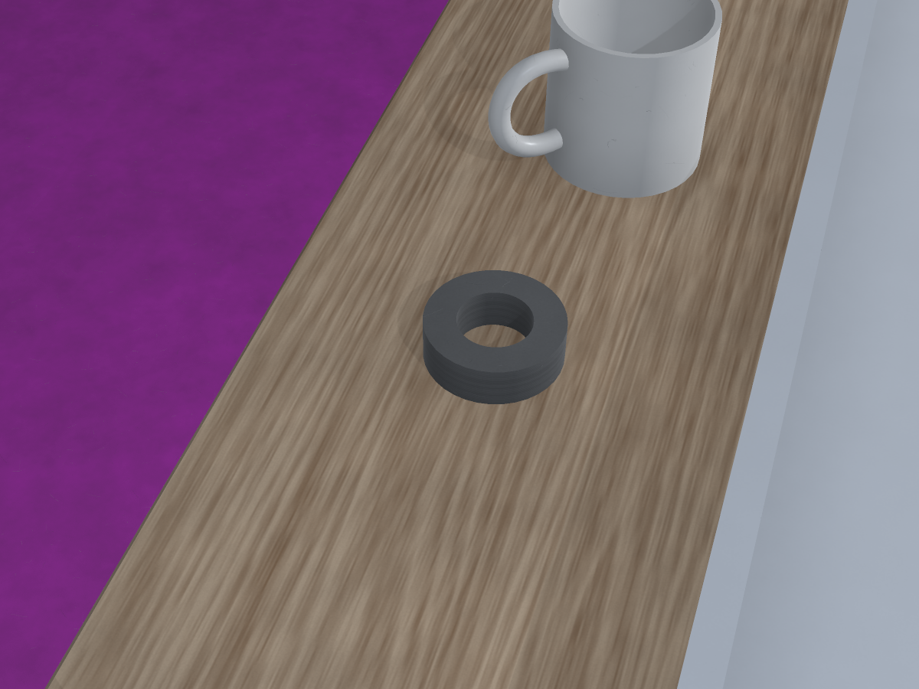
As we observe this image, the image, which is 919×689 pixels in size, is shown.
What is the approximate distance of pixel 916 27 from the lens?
0.783 metres

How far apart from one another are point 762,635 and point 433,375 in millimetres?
171

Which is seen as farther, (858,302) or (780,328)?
(858,302)

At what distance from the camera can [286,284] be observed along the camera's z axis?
64.2 cm

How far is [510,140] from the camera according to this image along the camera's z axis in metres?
0.664

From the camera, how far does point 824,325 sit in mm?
623

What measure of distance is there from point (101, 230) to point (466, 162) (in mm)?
1273

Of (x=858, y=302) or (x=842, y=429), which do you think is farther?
(x=858, y=302)

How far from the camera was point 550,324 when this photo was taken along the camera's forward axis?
600 mm

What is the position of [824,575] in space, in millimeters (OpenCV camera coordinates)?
(133, 84, 533)

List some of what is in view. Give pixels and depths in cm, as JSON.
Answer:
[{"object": "mug", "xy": [618, 96], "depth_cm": 64.5}]

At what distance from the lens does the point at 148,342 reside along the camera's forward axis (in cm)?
174.7

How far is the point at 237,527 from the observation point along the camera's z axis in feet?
1.802

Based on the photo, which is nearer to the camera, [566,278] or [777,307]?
[777,307]

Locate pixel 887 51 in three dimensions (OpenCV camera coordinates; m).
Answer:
(0.225, -0.154, 0.766)

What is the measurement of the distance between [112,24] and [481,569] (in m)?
1.849

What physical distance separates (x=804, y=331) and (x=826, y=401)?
0.040 metres

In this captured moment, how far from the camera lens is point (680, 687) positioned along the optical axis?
0.418 meters
